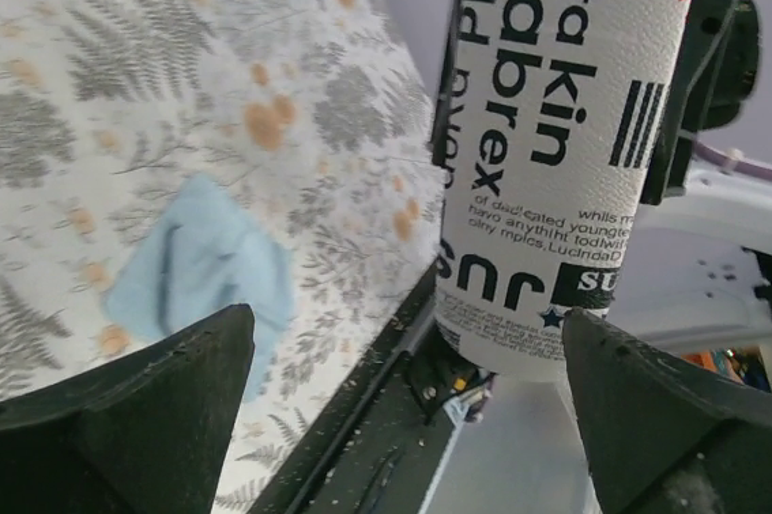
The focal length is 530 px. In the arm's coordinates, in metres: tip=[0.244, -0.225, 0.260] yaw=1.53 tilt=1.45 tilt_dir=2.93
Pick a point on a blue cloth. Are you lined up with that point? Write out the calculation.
Blue cloth: pixel (207, 260)
Spot straight below the gripper: (19, 413)
Offset right in the picture ≈ 0.085 m
Offset up in the picture ≈ 0.126 m
Picture right, in the arm's axes = (cos(yaw), sin(yaw)) = (cos(1.53), sin(1.53)) = (0.041, 0.999)
Picture up, in the arm's axes = (-sin(yaw), cos(yaw)) = (-0.999, 0.041)
Move = offset right · picture right + offset up · picture up = 0.085 · (0.041, 0.999) + 0.126 · (-0.999, 0.041) = (-0.122, 0.090) m
New position = tip + move = (0.244, -0.225) + (-0.122, 0.090) = (0.122, -0.135) m
Length of the move = √((-0.122)² + 0.090²) = 0.152 m
Lined up (within 0.02 m)? 0.152 ≥ 0.02, so no
